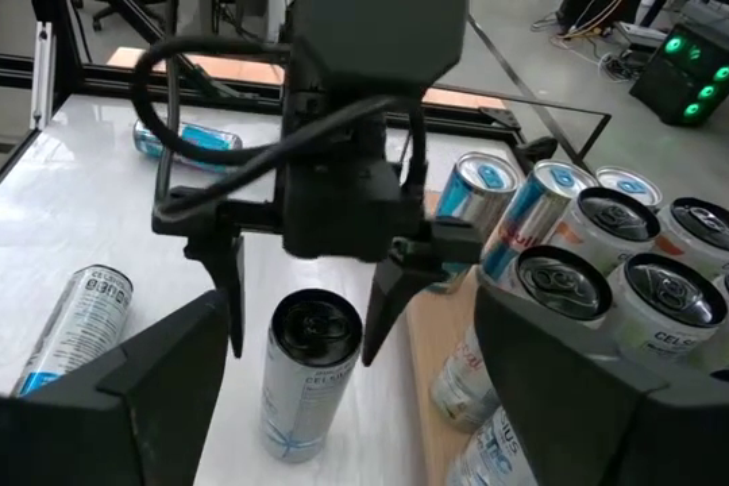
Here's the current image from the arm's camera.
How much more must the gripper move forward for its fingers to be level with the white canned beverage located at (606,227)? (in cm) ~17.7 centimetres
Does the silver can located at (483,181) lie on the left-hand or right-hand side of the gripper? Right
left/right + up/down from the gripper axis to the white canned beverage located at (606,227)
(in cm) 18.8 centimetres to the right and 3.7 centimetres down
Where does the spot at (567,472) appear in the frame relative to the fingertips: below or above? Below
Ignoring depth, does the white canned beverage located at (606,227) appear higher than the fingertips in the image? Yes
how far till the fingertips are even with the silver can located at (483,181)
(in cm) ~24.4 centimetres
